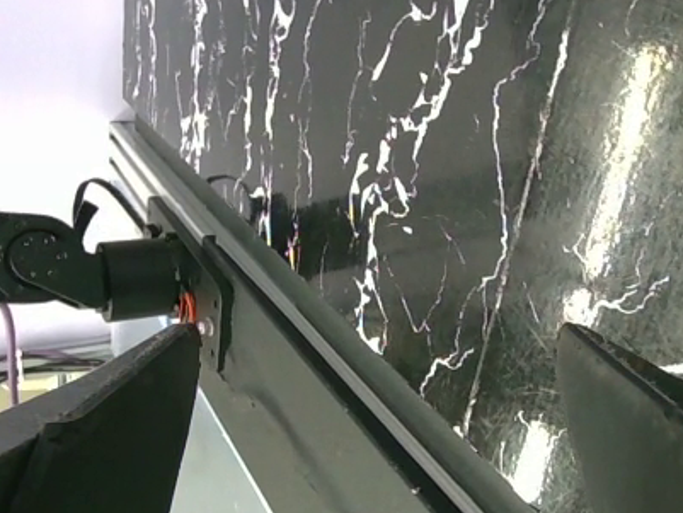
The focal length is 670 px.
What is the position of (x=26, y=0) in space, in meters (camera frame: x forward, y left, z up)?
(0.677, 0.313, 0.254)

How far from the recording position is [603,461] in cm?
11.8

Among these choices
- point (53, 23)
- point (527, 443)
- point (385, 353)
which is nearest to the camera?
point (527, 443)

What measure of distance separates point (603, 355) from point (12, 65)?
72.7 cm

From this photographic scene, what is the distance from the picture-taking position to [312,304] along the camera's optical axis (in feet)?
1.231

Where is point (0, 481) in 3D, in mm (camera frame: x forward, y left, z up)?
(76, 38, -25)

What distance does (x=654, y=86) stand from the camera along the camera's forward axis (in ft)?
0.561

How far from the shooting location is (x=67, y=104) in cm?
74.0

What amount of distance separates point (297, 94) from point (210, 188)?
0.160 metres

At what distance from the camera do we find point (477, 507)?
26.6cm

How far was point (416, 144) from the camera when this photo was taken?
0.876ft

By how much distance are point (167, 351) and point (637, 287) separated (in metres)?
0.127

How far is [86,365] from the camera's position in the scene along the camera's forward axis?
847mm

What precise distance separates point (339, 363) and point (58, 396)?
0.257 metres

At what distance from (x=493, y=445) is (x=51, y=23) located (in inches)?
25.67

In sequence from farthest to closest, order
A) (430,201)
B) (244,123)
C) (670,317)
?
(244,123) > (430,201) > (670,317)

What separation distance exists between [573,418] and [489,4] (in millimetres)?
147

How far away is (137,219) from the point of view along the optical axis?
604 millimetres

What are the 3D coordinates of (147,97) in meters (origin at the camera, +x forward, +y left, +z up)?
(0.625, 0.178, 0.146)

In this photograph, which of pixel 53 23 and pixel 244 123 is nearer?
pixel 244 123

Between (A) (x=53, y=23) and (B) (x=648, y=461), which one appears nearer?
(B) (x=648, y=461)

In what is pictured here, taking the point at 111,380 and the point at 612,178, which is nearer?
the point at 111,380

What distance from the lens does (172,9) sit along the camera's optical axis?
1.766 ft
